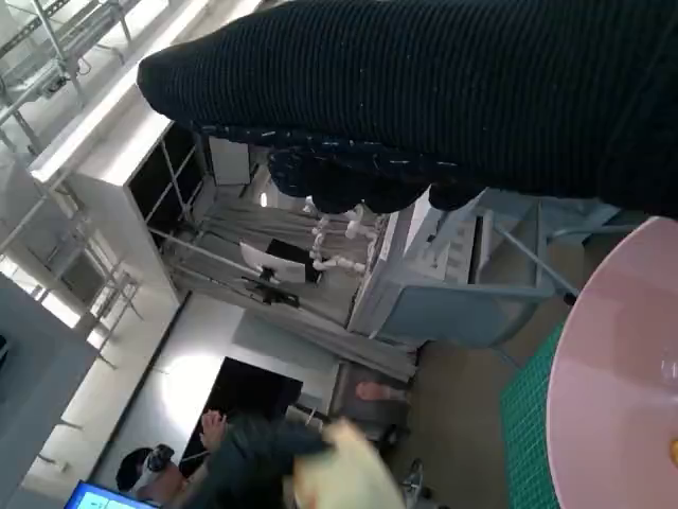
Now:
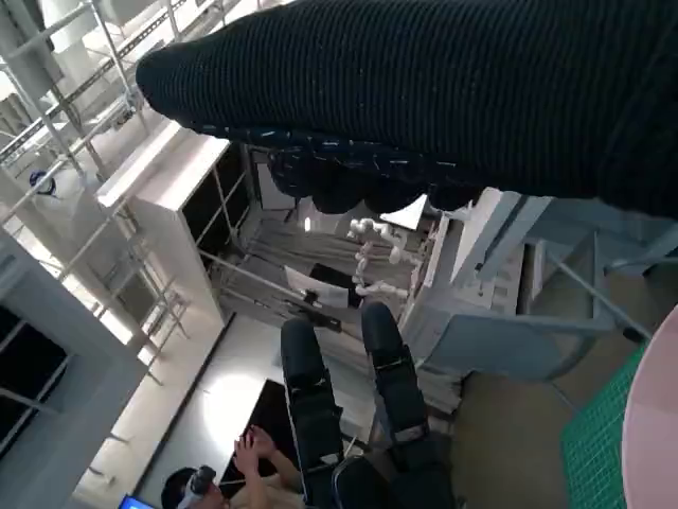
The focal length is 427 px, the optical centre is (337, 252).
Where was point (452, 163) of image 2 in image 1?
on the gripper
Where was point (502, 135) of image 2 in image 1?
on the gripper
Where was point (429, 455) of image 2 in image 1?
moved
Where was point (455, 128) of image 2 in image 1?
on the gripper
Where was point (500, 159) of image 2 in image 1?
on the gripper
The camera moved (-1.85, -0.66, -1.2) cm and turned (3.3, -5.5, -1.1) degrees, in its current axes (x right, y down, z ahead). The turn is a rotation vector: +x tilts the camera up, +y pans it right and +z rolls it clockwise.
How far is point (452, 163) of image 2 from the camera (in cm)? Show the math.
In image 1: it moves with the camera, so can't triangulate
Depth by eye ≈ 7.2 cm
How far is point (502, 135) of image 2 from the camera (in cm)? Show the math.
In image 1: it moves with the camera, so can't triangulate
Depth by eye ≈ 6.6 cm
